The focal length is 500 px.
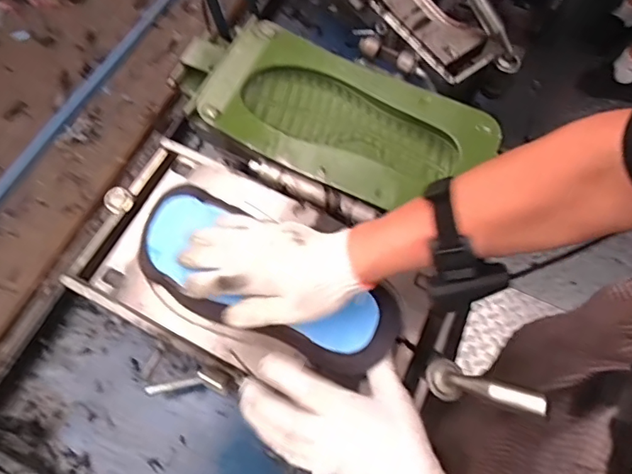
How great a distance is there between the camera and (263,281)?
44.6 cm

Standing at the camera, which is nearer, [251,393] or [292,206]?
[251,393]

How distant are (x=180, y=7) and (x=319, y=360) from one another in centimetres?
68.1

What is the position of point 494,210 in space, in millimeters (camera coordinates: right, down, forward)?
(136, -21, 377)

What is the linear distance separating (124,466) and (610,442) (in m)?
0.502

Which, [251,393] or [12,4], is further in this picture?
[12,4]

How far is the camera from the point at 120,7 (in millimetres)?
851

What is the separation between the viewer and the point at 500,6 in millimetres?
909

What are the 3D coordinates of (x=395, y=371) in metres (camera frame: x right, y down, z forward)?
(0.073, 0.119, 0.472)

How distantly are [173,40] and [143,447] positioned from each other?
0.607m

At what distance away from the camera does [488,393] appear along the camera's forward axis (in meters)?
0.467

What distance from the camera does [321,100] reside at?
2.036ft

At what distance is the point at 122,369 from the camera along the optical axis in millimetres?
644

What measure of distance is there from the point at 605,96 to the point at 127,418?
1.751m

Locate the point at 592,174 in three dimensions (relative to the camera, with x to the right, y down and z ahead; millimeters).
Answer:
(190, -44, 336)

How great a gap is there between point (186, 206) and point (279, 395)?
0.209m

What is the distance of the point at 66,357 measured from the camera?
0.650 meters

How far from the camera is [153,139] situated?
2.486 feet

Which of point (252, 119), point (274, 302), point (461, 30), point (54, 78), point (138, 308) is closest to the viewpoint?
point (274, 302)

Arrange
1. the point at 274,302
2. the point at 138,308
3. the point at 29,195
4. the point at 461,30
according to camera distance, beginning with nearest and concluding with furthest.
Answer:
1. the point at 274,302
2. the point at 138,308
3. the point at 461,30
4. the point at 29,195

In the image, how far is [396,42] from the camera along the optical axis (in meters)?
0.658

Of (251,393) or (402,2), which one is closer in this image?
(251,393)

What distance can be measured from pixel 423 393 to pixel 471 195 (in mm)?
219
